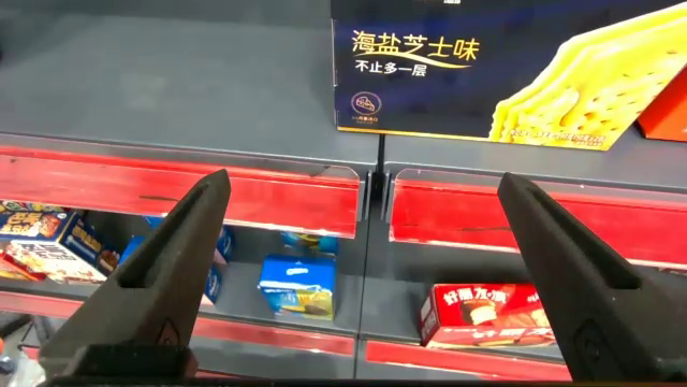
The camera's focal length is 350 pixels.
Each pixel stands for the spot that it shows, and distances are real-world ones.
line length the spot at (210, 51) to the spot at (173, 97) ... 5.2 centimetres.
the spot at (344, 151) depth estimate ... 20.6 centimetres.
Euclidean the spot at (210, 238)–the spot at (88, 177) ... 16.9 centimetres.
